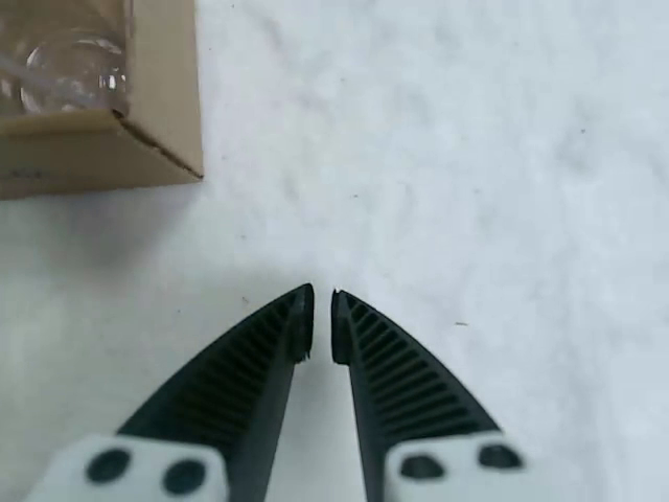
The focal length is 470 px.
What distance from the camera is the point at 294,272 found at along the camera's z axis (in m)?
0.16

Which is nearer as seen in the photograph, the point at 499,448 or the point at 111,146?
the point at 499,448

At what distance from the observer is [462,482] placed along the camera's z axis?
72mm

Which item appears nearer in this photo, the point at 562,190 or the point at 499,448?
the point at 499,448

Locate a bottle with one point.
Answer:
(69,73)

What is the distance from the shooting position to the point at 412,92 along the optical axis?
0.17 m

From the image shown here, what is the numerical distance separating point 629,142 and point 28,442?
0.23 meters

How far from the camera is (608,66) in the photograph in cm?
16.4

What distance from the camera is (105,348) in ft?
0.52

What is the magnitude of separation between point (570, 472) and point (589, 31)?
0.15 meters

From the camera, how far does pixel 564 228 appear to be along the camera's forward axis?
159mm

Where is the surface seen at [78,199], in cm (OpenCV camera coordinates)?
(-9.1, -1.8, 16.4)

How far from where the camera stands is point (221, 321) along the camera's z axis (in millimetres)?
158

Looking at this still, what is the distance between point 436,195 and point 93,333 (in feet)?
0.41

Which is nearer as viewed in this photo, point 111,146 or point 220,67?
point 111,146

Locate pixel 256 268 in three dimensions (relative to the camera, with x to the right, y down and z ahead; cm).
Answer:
(-2.9, 0.6, 16.0)

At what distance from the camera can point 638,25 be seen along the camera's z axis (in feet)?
0.54

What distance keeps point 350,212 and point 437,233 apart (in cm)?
3.0
